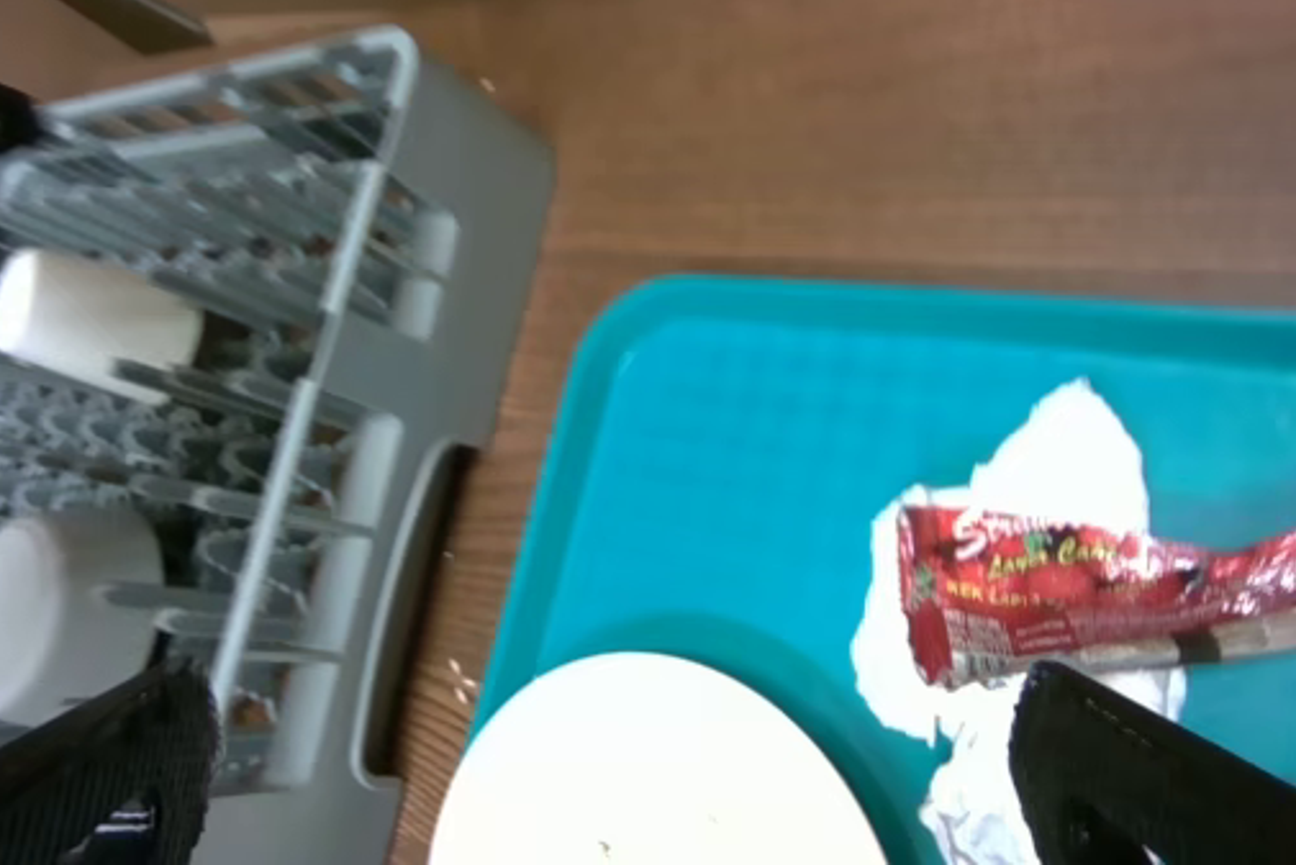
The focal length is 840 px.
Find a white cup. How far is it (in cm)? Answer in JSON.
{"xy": [93, 314], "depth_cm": 42.6}
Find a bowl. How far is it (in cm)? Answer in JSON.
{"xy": [42, 617], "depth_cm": 38.2}
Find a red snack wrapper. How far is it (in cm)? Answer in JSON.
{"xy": [1158, 583], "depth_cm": 23.2}
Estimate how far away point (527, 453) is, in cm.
39.1
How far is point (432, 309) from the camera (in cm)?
37.1
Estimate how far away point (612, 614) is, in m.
0.343
